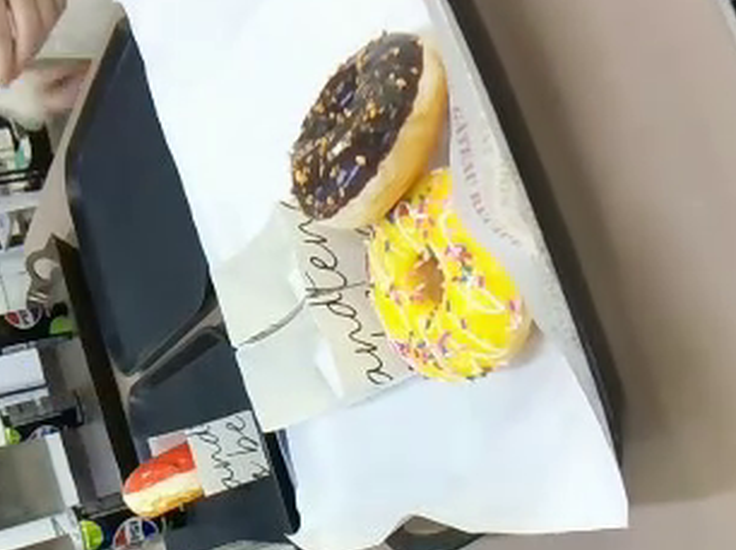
Prompt: The surface at (419, 241) or the surface at (662, 159), farther from camera?
Response: the surface at (419, 241)

Prompt: The surface at (708, 517) or the surface at (525, 118), farther from camera?
Response: the surface at (525, 118)

Prompt: Range to the surface at (705, 97)?
Response: roughly 30.0 centimetres

Prompt: What distance is the surface at (506, 238) from the camera at?
Response: roughly 32.9 centimetres

Prompt: distance from camera to the surface at (734, 200)?
Response: roughly 29.7 centimetres

